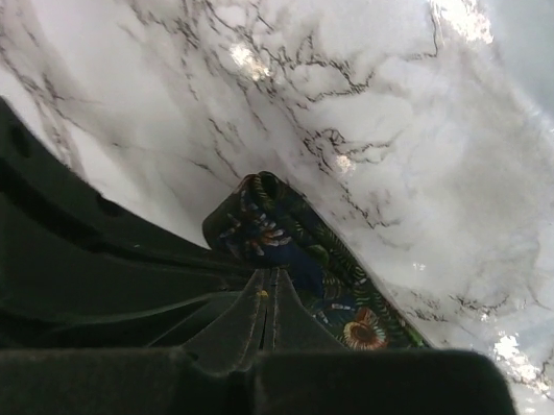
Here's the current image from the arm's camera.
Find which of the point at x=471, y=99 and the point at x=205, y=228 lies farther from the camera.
the point at x=205, y=228
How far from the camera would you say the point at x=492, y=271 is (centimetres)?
15.7 centimeters
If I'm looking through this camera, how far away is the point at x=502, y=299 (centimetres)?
15.9 centimeters
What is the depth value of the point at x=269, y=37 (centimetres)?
16.8 centimeters
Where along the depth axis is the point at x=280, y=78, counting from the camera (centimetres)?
17.1 centimeters
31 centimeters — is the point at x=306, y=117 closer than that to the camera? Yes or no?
yes
